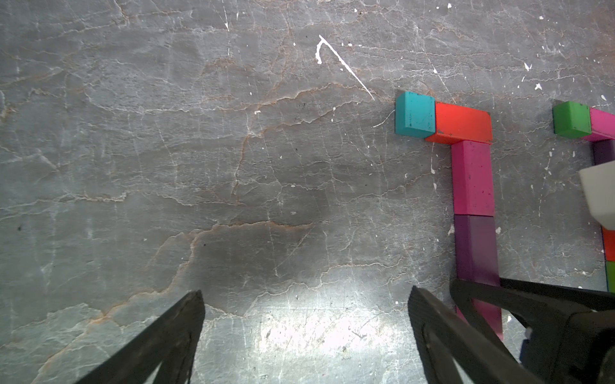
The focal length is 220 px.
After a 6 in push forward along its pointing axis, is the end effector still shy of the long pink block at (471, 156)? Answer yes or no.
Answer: no
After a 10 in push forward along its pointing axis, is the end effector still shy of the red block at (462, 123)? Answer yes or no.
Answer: no
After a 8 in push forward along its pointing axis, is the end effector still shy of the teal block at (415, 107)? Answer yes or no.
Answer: no
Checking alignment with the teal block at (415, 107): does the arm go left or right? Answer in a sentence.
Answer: The teal block at (415, 107) lies to the gripper's right.
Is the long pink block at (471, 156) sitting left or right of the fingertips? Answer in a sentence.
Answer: With respect to the fingers, the long pink block at (471, 156) is located on the right.
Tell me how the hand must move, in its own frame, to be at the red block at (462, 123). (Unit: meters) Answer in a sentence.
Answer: The hand-frame displacement from the fingertips to the red block at (462, 123) is 0.14 m to the right, 0.05 m up and 0.13 m forward.
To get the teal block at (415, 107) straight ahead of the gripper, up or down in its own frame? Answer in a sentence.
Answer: In the gripper frame, the vertical direction toward the teal block at (415, 107) is up.
